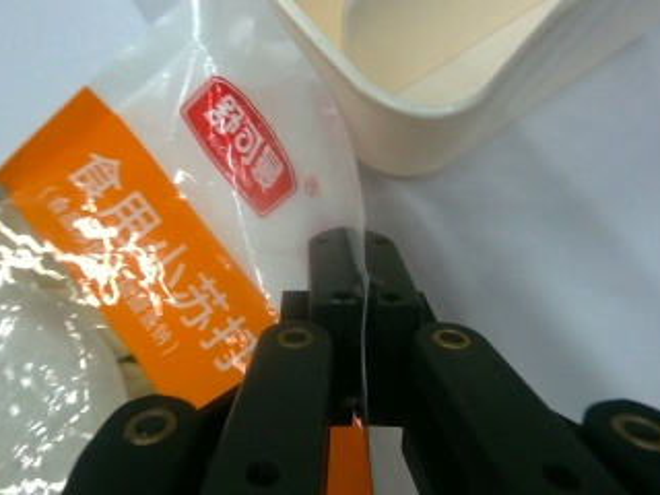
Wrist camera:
Looking at the spot at (1, 370) and the spot at (588, 184), the one further back is the spot at (588, 184).
The bag near (122, 248) appears at a camera distance of 4.4 inches.
The camera's distance to the spot at (582, 221) comes out to 5.9 inches.
